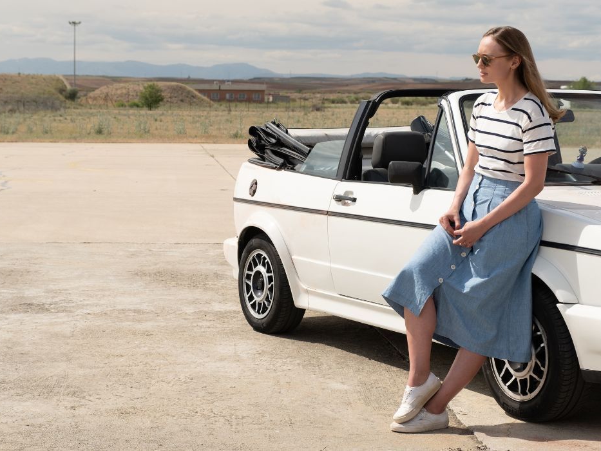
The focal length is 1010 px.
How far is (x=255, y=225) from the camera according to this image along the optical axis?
6.87m

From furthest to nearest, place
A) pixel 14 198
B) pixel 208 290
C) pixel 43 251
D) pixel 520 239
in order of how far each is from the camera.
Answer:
pixel 14 198
pixel 43 251
pixel 208 290
pixel 520 239

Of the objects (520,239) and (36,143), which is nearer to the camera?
(520,239)

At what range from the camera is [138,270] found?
9286 mm

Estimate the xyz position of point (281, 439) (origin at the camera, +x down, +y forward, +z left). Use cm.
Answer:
(99, 470, 9)

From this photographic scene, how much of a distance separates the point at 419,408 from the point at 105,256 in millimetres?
5805

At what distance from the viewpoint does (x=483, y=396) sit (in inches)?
217

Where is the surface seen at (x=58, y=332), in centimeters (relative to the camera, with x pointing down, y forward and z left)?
(73, 682, 165)

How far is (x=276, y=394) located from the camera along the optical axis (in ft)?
17.9

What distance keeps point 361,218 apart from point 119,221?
7.38 metres

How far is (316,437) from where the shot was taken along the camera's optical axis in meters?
4.73

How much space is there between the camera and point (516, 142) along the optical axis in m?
4.55

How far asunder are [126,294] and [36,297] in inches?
28.3

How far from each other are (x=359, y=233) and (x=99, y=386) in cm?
169

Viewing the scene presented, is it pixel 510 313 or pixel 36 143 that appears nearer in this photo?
pixel 510 313

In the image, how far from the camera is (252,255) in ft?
23.0

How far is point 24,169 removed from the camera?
2053 centimetres

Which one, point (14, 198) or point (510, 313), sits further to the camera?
point (14, 198)

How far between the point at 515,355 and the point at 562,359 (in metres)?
0.20

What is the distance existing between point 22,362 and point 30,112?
69.5 m

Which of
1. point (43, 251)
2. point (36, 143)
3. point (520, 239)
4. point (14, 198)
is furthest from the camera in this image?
point (36, 143)

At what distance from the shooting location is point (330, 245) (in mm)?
6096

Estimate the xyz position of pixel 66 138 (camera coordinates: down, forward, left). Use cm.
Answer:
(-300, 3447, 805)
